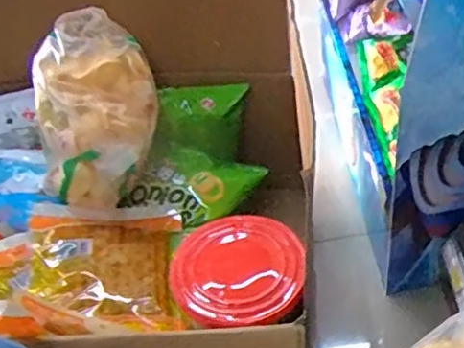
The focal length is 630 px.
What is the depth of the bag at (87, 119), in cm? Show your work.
Endpoints: (83, 8), (108, 209)
Physical span ≈ 22.5 cm
Apparent span = √((108 - 83)² + (209 - 8)²) = 203 px
Depth = focal length · physical span / apparent span = 630 · 22.5 / 203 = 69.8 cm
